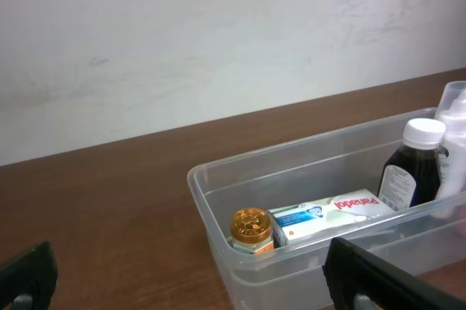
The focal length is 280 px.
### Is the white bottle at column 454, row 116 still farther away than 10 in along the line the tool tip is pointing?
no

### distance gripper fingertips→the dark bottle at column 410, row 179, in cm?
28.7 cm

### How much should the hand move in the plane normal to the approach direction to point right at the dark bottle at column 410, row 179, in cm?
right 21.9 cm, then down 7.3 cm

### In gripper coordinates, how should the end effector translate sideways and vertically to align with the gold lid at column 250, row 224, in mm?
right 56 mm, then down 109 mm

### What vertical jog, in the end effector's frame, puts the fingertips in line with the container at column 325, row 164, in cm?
down 8.1 cm

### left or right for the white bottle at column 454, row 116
right

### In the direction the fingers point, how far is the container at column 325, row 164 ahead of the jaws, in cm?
21.8 cm

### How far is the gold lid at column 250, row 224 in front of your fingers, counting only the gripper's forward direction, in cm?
14.6 cm

